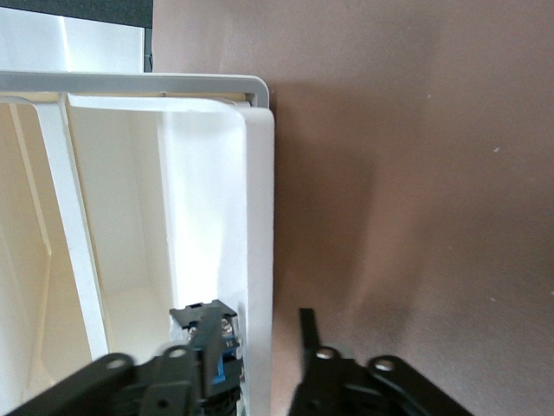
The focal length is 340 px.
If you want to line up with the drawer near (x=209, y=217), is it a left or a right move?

Left.

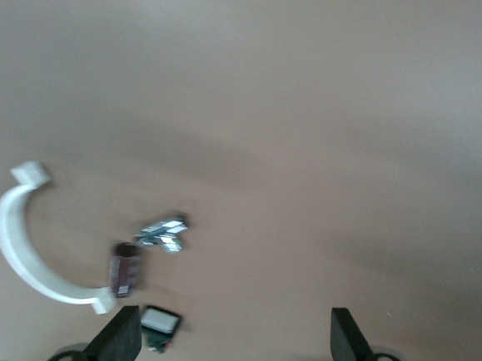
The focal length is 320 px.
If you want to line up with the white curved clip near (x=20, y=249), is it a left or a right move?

Left.

